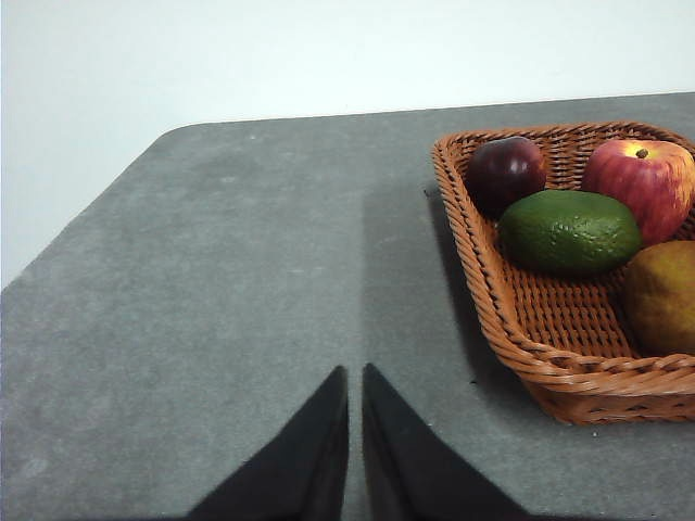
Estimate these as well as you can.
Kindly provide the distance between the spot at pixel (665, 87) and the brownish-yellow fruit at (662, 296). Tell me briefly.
My estimate is 59.7 cm.
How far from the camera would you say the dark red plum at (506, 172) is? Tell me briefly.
Approximately 36.6 cm.
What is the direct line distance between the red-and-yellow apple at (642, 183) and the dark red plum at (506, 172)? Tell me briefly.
8.9 cm
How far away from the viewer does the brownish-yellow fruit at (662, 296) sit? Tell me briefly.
Around 24.3 cm.
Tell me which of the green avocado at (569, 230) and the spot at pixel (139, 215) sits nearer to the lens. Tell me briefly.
The green avocado at (569, 230) is closer to the camera.
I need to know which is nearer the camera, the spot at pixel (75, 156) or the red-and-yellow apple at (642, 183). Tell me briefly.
It's the red-and-yellow apple at (642, 183).
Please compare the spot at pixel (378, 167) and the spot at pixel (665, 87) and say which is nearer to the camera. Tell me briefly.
The closer one is the spot at pixel (378, 167).
